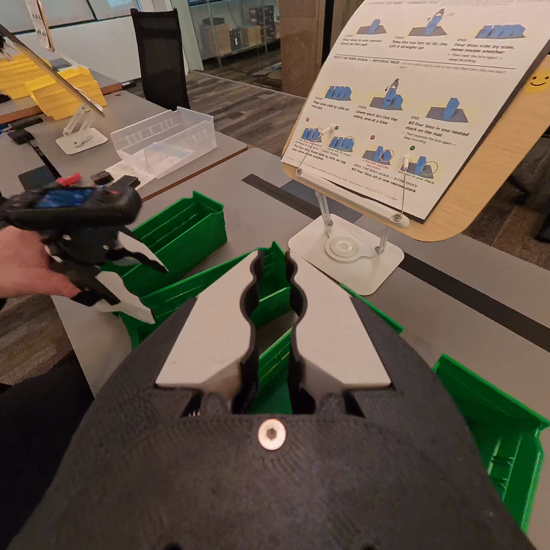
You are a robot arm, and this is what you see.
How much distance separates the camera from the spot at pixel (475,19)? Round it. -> 0.31 m
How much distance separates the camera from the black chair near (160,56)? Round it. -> 1.31 m
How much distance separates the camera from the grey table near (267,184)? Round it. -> 0.72 m
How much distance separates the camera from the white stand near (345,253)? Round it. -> 0.52 m
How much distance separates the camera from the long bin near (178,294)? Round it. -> 0.38 m
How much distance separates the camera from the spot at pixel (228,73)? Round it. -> 4.07 m
